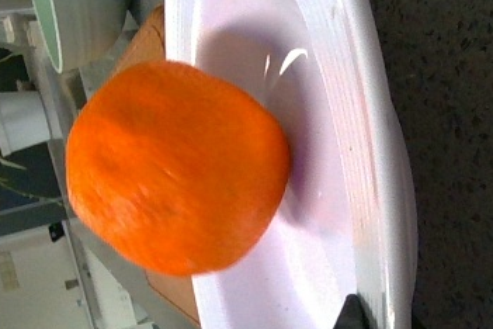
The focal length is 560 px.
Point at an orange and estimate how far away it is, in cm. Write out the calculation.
Pixel: (180, 163)
Opposite edges: (76, 120), (271, 217)
Apparent size = √((271 − 76)² + (217 − 120)²) = 218 px
Physical size ≈ 6.4 cm
Depth = focal length × physical size / apparent size = 560 × 6.4 / 218 = 16.4 cm
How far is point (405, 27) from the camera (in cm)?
14.5
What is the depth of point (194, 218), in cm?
15.8
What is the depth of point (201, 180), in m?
0.16
